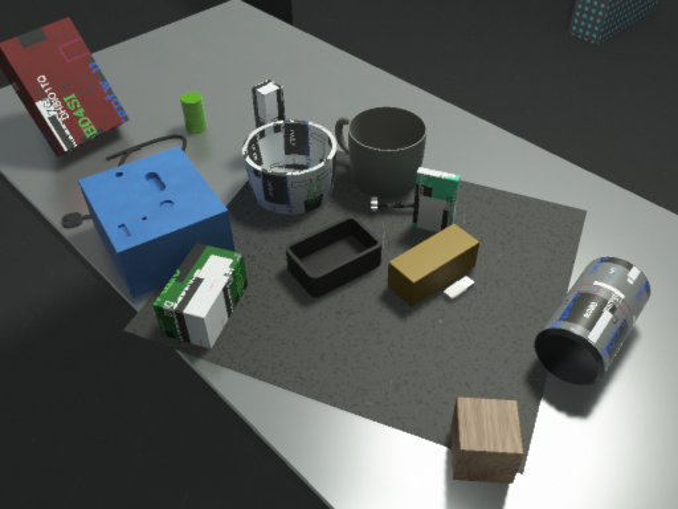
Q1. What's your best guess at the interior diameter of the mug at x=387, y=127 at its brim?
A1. around 0.09 meters

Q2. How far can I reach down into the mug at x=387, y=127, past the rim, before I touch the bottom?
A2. around 0.07 meters

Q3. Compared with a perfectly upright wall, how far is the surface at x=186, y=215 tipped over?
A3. around 90°

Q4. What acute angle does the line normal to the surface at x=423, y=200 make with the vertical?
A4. around 90°

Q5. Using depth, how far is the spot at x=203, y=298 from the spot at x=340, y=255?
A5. around 0.17 meters

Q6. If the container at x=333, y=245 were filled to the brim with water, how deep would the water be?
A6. around 0.03 meters

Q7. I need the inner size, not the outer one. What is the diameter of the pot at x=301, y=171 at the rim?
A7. around 0.10 meters

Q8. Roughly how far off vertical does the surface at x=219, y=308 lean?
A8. around 1°

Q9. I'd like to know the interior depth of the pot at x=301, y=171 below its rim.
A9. around 0.06 meters

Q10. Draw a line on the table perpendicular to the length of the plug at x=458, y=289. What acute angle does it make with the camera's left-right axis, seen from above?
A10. around 51°

